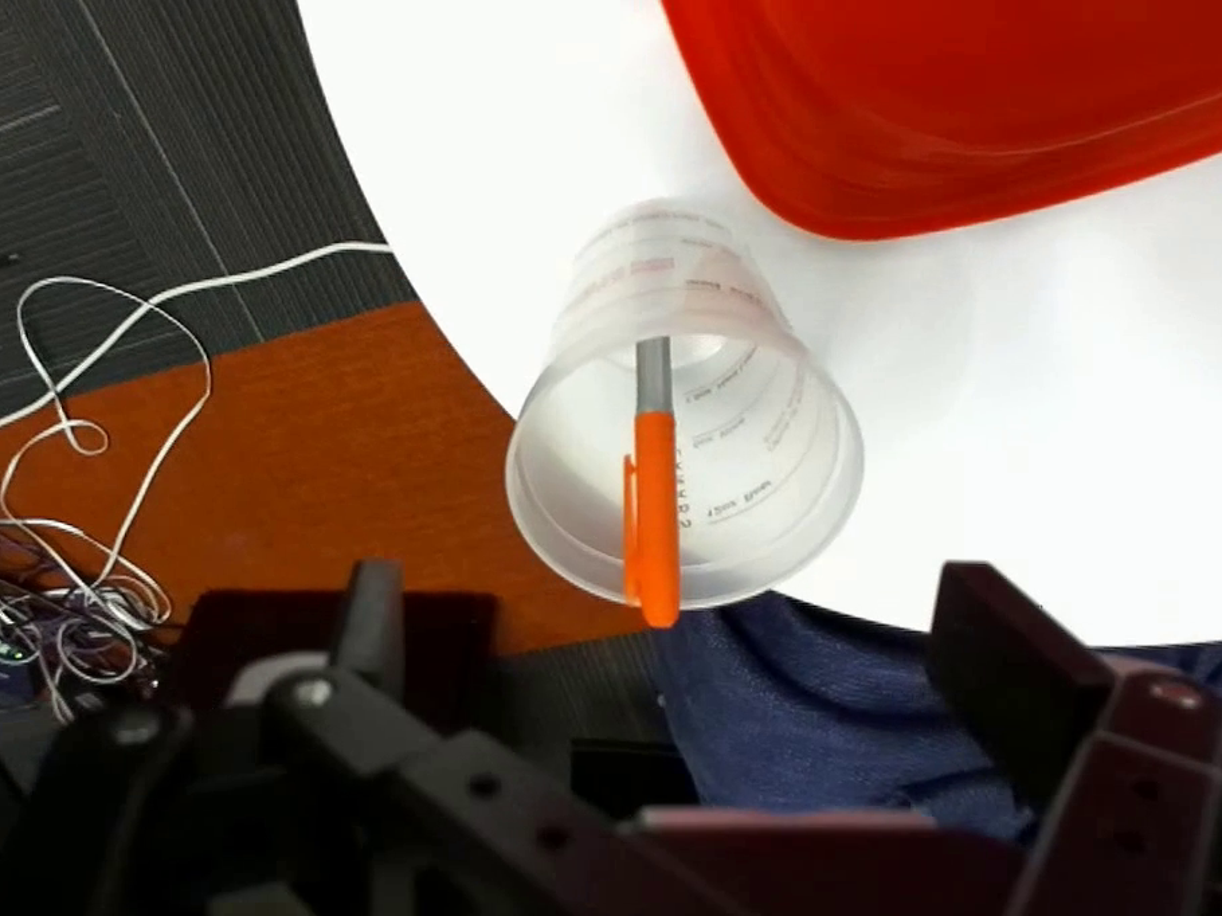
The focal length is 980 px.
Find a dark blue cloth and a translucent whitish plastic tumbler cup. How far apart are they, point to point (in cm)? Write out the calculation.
Dark blue cloth: pixel (813, 723), depth: about 54.8 cm
Translucent whitish plastic tumbler cup: pixel (664, 273), depth: about 27.2 cm
Gap in the image plane: about 23.4 cm
Depth gap = 54.8 - 27.2 = 27.6 cm
Distance = sqrt(gap in the image plane^2 + depth gap^2) = sqrt(23.4^2 + 27.6^2) = 36.2 cm
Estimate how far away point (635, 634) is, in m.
1.370
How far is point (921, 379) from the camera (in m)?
0.367
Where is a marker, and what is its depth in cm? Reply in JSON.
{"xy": [651, 485], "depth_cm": 29.4}
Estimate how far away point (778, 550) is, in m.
0.291
